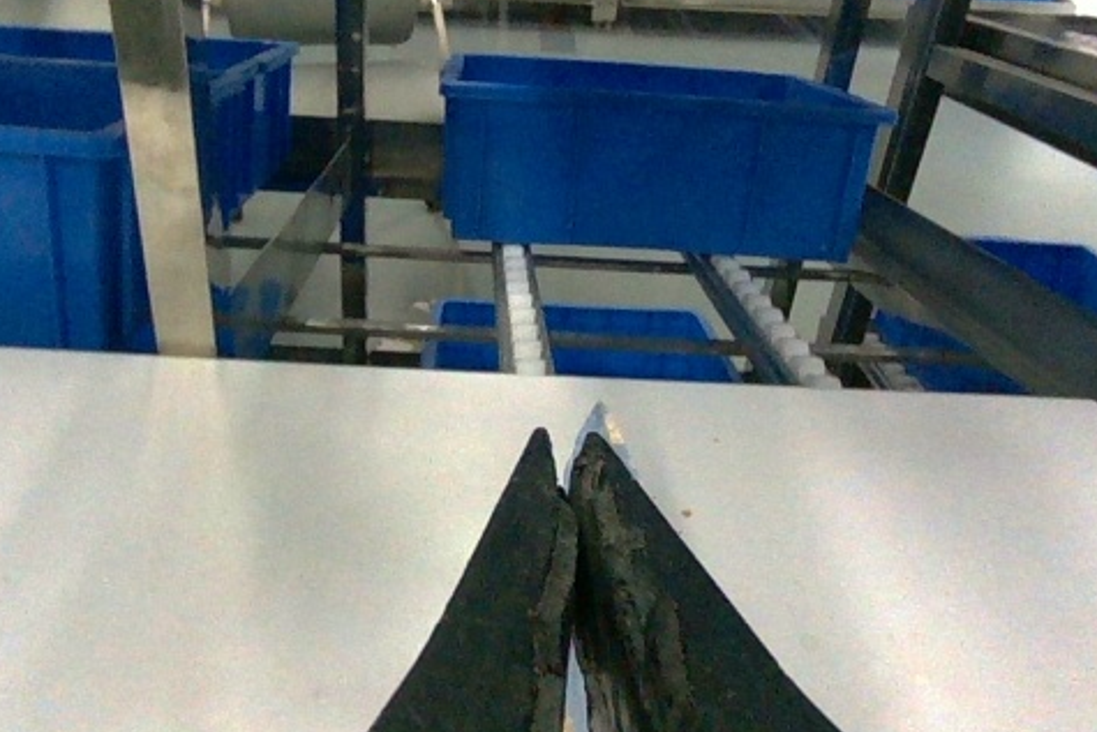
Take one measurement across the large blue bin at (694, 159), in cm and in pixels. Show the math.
True size ≈ 43.4 cm
Endpoints: (447, 145), (867, 169)
Size in the image = √((867 − 447)² + (169 − 145)²) = 421 px
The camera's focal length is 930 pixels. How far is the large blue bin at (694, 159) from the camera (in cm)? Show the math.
Depth = focal length × true size ÷ size in the image = 930 × 43.4 ÷ 421 = 95.9 cm
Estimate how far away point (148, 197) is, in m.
0.515
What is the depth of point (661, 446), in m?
0.521
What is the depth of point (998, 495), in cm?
50.6
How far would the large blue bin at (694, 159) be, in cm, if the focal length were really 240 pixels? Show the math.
Depth = focal length × true size ÷ size in the image = 240 × 43.4 ÷ 421 = 24.7 cm
